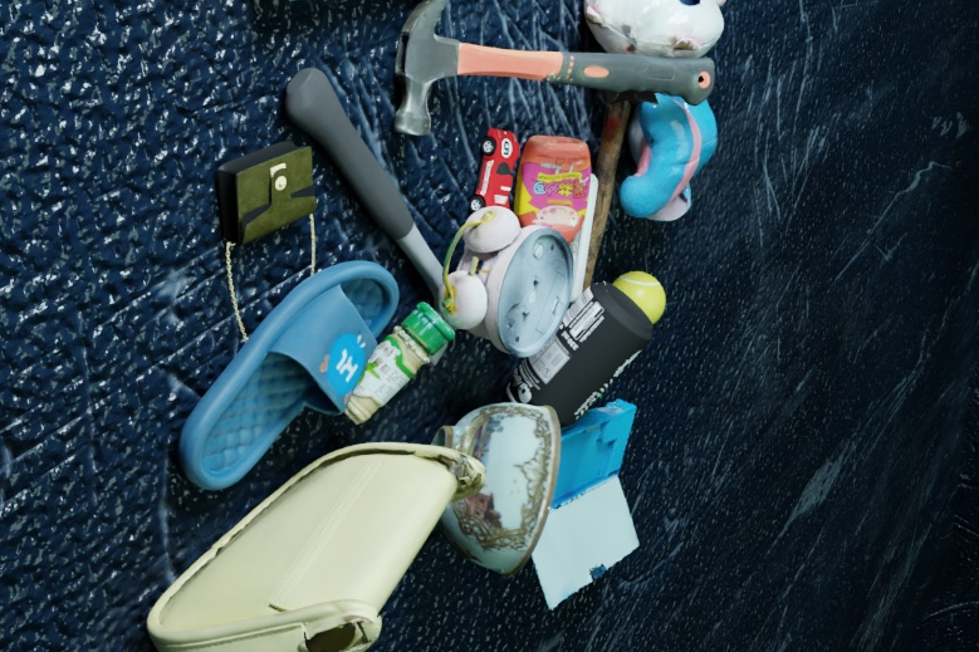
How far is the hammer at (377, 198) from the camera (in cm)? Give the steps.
Opposite edges: (293, 76), (441, 299)
Real span across the view ≈ 21.9 cm
Span in pixels = sqrt((441 - 293)^2 + (299 - 76)^2) = 268 px
Focal length ≈ 1150 px
Distance from the camera = focal length * real span / span in pixels = 1150 * 21.9 / 268 = 94.0 cm
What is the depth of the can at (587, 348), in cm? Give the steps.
Opposite edges: (652, 275), (533, 405)
Real span across the view ≈ 17.5 cm
Span in pixels = sqrt((652 - 533)^2 + (405 - 275)^2) = 176 px
Distance from the camera = focal length * real span / span in pixels = 1150 * 17.5 / 176 = 114.3 cm
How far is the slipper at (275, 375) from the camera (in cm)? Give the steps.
Opposite edges: (377, 264), (203, 489)
Real span across the view ≈ 21.2 cm
Span in pixels = sqrt((377 - 203)^2 + (489 - 264)^2) = 284 px
Distance from the camera = focal length * real span / span in pixels = 1150 * 21.2 / 284 = 85.8 cm
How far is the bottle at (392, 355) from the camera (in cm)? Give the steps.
Opposite edges: (345, 414), (443, 318)
Real span across the view ≈ 11.3 cm
Span in pixels = sqrt((443 - 345)^2 + (414 - 318)^2) = 137 px
Distance from the camera = focal length * real span / span in pixels = 1150 * 11.3 / 137 = 94.9 cm
